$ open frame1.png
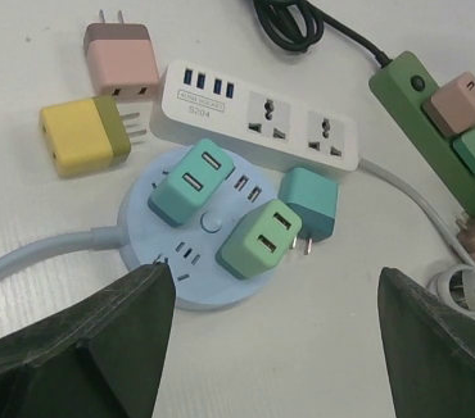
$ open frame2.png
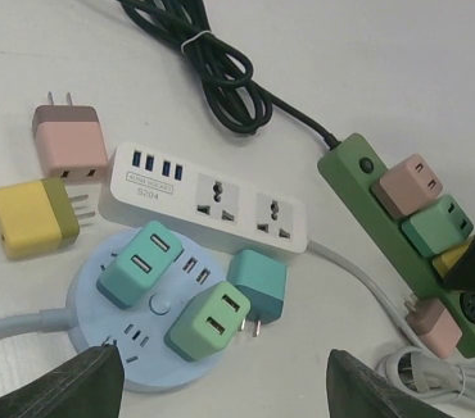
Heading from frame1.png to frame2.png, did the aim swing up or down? Up.
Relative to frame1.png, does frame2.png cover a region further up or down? Up.
